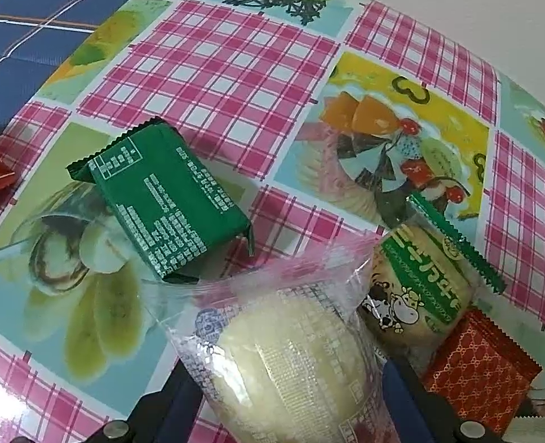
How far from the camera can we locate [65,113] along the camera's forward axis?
0.176 m

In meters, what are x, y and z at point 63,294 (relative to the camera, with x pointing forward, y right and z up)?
(0.132, -0.094, -0.029)

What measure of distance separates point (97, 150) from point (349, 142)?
136mm

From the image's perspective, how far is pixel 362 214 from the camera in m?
0.168

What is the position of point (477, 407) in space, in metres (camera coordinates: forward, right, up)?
(0.122, 0.095, -0.082)

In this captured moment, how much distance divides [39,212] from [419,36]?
0.285 meters

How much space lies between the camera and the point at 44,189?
0.506ft

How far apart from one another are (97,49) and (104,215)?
137 mm

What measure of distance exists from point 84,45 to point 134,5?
0.052 metres

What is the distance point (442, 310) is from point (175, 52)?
21.1 centimetres

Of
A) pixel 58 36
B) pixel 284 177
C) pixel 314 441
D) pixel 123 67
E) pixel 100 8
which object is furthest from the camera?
pixel 100 8

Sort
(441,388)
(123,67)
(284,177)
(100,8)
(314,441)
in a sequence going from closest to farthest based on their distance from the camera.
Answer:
1. (314,441)
2. (441,388)
3. (284,177)
4. (123,67)
5. (100,8)

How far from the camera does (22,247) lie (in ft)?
0.455

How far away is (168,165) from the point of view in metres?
0.138

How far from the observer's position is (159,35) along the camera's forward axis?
206mm

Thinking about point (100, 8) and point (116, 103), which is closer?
point (116, 103)

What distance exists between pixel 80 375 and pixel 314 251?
0.384 ft

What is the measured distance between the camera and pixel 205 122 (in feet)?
0.588

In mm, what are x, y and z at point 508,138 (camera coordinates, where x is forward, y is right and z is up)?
(208, 171, 69)

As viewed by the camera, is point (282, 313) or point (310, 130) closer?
point (282, 313)

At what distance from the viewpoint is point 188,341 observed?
0.098m

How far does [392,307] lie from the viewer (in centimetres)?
12.9

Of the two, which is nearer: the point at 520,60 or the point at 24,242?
the point at 24,242
